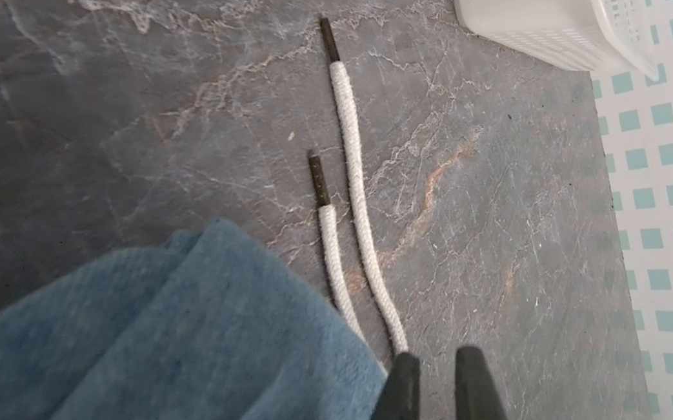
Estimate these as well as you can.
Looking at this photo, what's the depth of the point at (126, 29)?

The camera is separated from the point at (126, 29) by 14.2 cm.

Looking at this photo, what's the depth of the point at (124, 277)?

The camera is separated from the point at (124, 277) by 13.0 cm.

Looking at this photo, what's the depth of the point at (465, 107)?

The camera is separated from the point at (465, 107) by 29.2 cm.

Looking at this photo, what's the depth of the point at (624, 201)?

The camera is separated from the point at (624, 201) by 63.5 cm.

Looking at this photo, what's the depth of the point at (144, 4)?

The camera is separated from the point at (144, 4) by 14.6 cm.

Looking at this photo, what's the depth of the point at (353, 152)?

The camera is separated from the point at (353, 152) by 20.2 cm.

